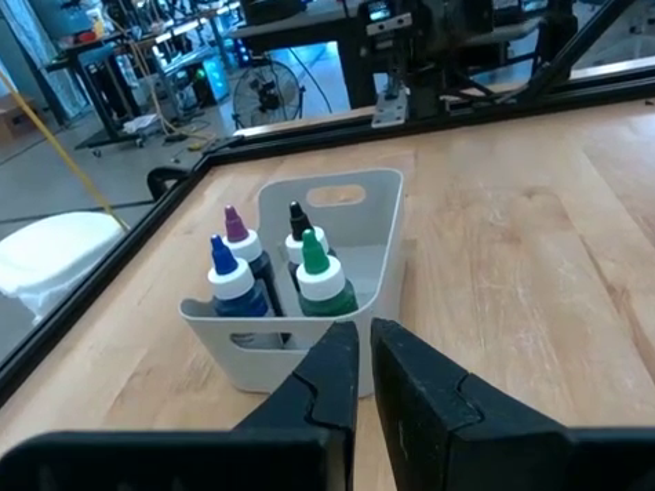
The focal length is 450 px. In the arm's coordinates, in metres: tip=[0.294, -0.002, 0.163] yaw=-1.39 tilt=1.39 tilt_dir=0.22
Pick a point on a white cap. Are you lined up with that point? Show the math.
White cap: at (321, 284)
Spot straight below the gripper: below the image
Gap right in the image ≈ -0.023 m
Gap up in the image ≈ 0.131 m
Image right, in the arm's axes = (cos(yaw), sin(yaw)) = (cos(-1.39), sin(-1.39)) = (0.180, -0.984)
Image up, in the arm's axes = (-sin(yaw), cos(yaw)) = (0.984, 0.180)
Move = gap right × image right + gap up × image up = -0.023 × (0.180, -0.984) + 0.131 × (0.984, 0.180) = (0.125, 0.046) m
New position = tip + move = (0.294, -0.002) + (0.125, 0.046) = (0.419, 0.044) m
Length of the move = √(0.125² + 0.046²) = 0.133 m
Lined up (within 0.02 m)? 0.133 ≥ 0.02, so no
